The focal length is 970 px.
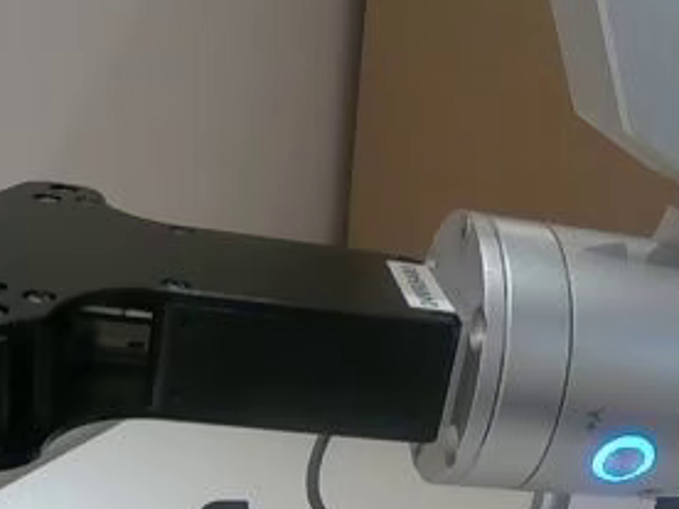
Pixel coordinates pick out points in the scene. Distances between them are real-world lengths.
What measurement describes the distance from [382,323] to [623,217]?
57.8 centimetres

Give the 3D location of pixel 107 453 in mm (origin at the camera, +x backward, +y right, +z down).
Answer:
(-559, -132, 115)

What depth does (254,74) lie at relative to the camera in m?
0.682

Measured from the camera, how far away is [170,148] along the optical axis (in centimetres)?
61.2

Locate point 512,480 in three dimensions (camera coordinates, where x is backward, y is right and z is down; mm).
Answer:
(-193, 35, 46)

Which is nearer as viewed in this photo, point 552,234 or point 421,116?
point 552,234

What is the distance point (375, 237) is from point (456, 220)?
0.605 metres

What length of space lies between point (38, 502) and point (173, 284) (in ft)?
1.212

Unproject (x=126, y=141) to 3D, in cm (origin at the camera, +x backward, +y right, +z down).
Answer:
(-57.2, -12.0, -6.4)

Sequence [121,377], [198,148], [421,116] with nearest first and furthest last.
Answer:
[121,377] < [198,148] < [421,116]

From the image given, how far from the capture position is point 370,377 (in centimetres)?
18.2

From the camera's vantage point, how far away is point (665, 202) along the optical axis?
70.2 cm

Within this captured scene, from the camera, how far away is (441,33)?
74.9 centimetres

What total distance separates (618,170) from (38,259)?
59.8 centimetres

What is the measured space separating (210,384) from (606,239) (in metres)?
0.087

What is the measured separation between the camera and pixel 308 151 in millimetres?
774

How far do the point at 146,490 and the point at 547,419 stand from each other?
0.378m

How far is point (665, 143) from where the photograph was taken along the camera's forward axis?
185mm

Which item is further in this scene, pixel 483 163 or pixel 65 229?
pixel 483 163

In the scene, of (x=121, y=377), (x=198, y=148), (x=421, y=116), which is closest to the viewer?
(x=121, y=377)

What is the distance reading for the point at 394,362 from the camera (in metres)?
0.182

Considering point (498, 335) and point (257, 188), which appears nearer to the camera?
point (498, 335)

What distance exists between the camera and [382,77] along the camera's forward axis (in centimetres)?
78.0
